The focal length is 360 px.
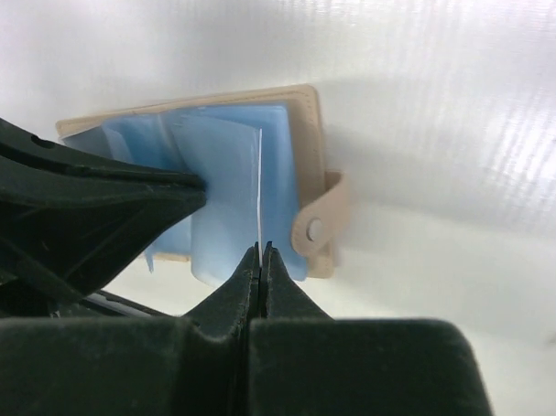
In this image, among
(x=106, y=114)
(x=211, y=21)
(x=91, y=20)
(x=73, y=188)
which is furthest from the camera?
(x=106, y=114)

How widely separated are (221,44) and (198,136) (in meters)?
0.047

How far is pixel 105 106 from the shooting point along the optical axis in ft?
0.697

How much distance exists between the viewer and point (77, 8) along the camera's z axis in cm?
19.0

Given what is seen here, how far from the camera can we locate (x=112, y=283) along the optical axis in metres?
0.296

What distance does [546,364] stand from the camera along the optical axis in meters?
0.187

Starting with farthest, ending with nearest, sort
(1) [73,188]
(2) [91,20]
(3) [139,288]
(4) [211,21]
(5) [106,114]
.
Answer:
(3) [139,288] → (5) [106,114] → (2) [91,20] → (4) [211,21] → (1) [73,188]

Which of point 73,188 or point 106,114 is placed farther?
point 106,114

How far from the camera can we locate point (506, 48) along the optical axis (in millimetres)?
133

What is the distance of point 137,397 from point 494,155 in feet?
0.535

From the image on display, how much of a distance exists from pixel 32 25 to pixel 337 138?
18.7 centimetres

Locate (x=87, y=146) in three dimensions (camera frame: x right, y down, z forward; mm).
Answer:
(-113, -36, 213)

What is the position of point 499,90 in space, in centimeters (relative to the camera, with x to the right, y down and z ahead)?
(8.7, -4.6, 13.9)

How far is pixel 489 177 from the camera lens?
0.509 feet

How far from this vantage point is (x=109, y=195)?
0.504 feet

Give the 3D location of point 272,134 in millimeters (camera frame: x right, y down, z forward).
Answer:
(-3, -35, 171)

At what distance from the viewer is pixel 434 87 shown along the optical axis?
5.78 inches

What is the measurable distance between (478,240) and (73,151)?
0.191m

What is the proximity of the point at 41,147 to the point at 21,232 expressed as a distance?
0.036 metres

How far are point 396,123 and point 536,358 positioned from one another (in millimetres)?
148

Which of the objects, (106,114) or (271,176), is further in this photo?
(106,114)

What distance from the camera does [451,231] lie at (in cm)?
17.2

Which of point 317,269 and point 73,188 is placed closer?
point 73,188
